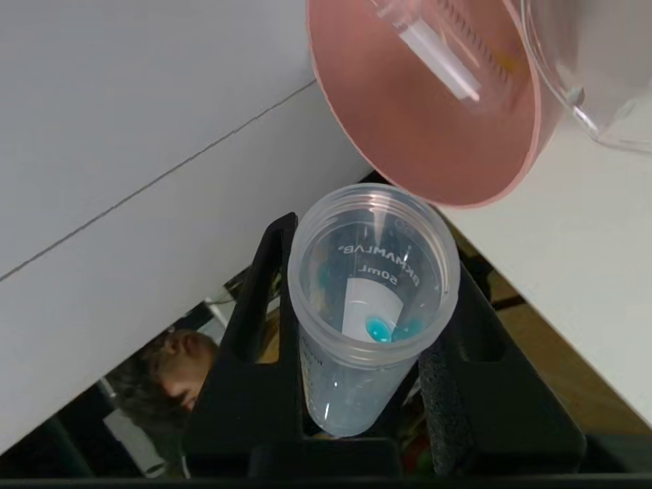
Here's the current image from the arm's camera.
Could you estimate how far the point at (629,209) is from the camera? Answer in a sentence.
The point at (629,209) appears at a camera distance of 25.7 cm.
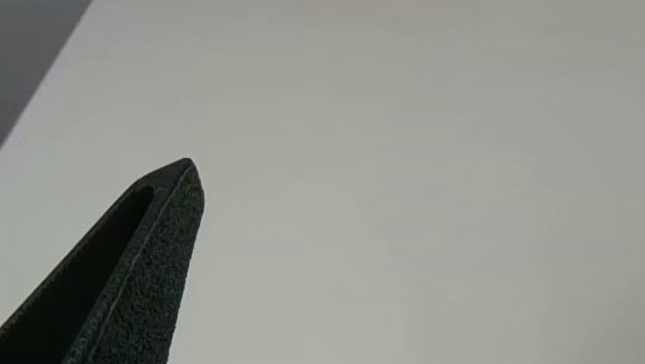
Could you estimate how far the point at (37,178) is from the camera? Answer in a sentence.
The point at (37,178) appears at a camera distance of 41.1 cm.
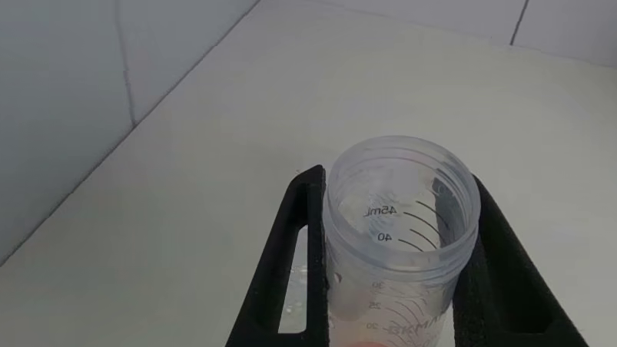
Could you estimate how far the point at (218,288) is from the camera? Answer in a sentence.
The point at (218,288) appears at a camera distance of 35.4 cm.
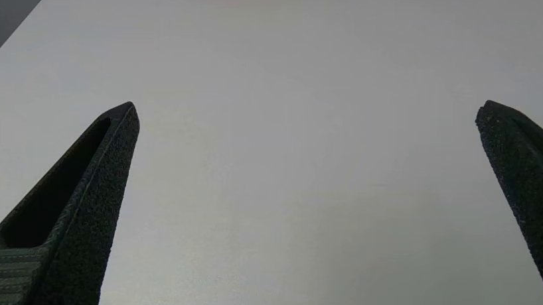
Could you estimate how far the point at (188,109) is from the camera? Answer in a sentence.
The point at (188,109) appears at a camera distance of 31.8 cm.
